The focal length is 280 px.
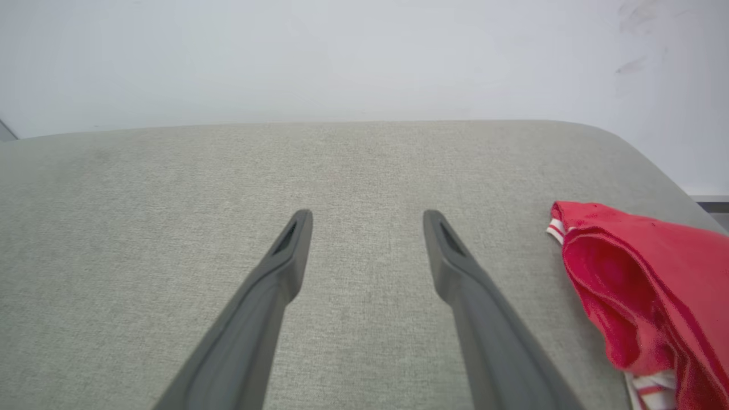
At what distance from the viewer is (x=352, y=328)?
0.590ft

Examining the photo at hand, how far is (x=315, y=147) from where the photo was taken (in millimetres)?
347

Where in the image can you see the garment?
(643,273)

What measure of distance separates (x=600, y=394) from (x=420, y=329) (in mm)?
106

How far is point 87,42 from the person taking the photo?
51.0 centimetres

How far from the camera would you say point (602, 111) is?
521 millimetres

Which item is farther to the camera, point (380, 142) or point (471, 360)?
point (380, 142)

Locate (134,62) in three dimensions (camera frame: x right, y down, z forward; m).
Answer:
(-0.451, -0.274, 0.530)

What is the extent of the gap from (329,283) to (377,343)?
0.053 m

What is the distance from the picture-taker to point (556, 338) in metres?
0.171

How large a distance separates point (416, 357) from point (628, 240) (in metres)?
0.138

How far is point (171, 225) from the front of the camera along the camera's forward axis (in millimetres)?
252

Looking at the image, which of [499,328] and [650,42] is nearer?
[499,328]

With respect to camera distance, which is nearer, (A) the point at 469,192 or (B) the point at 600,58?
(A) the point at 469,192

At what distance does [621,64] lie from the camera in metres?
0.465

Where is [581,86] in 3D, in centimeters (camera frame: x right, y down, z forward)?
(39.9, -21.1, 49.5)

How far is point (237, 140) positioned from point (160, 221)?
6.11 inches

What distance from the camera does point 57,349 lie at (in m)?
0.177
